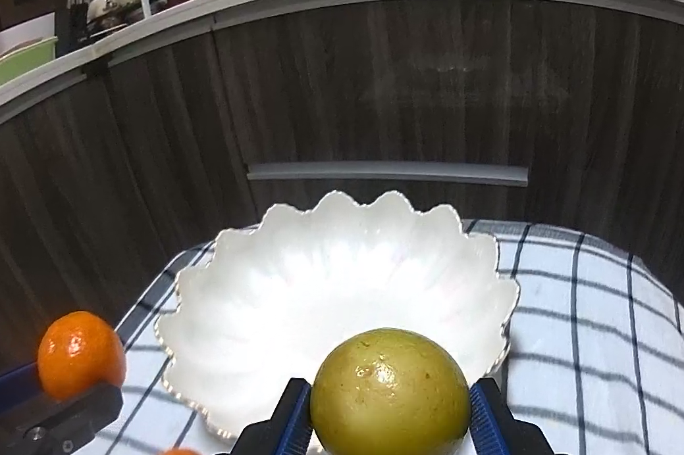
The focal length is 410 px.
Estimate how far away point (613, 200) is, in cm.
67.4
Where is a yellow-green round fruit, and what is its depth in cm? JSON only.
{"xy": [390, 396], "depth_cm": 9.7}
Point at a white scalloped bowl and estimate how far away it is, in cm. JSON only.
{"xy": [284, 289], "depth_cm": 39.6}
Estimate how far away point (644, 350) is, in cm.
29.6
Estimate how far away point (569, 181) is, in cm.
67.8
